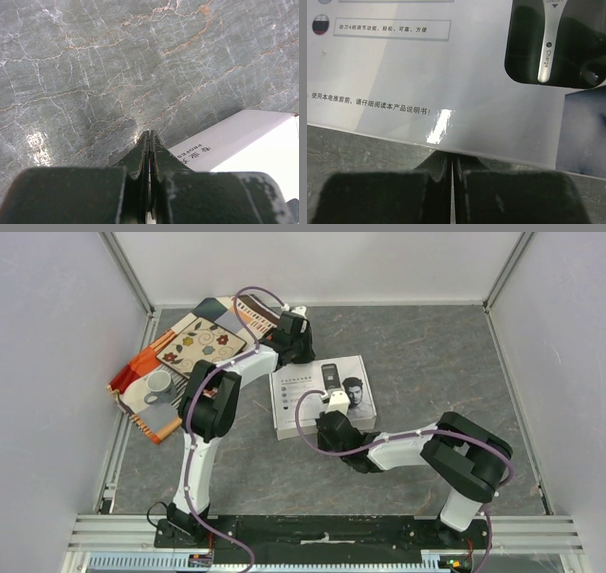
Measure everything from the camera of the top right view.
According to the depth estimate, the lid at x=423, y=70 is 10 cm from the camera.
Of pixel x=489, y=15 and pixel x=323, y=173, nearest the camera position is pixel x=489, y=15.
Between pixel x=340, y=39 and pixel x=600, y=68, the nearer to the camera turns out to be pixel x=600, y=68.
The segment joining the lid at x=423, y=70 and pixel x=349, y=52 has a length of 5 cm.
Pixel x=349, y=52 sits 11 cm from the camera.
